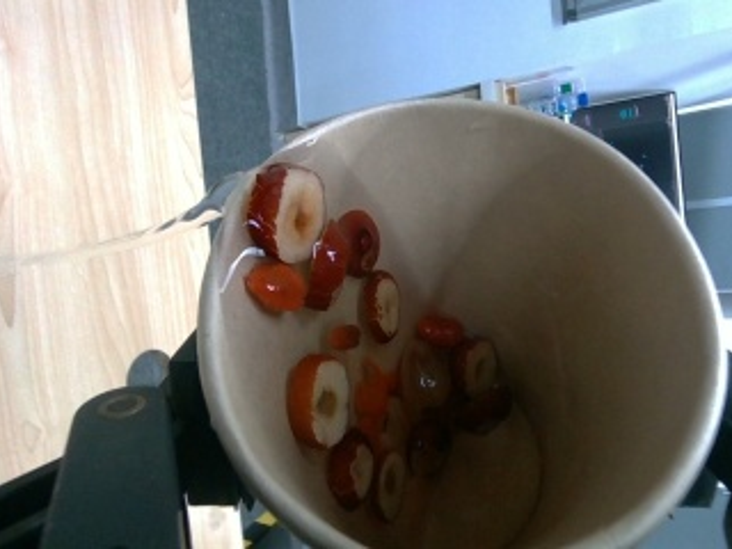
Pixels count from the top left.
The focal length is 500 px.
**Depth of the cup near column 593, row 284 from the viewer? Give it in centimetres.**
Around 9.2 cm.

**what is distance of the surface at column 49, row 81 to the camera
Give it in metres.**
Close to 0.364 m.

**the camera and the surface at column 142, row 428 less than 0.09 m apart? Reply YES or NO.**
YES

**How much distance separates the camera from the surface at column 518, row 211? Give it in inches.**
The camera is 4.0 in from the surface at column 518, row 211.

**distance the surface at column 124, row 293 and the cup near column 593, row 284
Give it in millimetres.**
393 mm or so.

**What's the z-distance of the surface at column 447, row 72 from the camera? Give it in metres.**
It's about 1.418 m away.

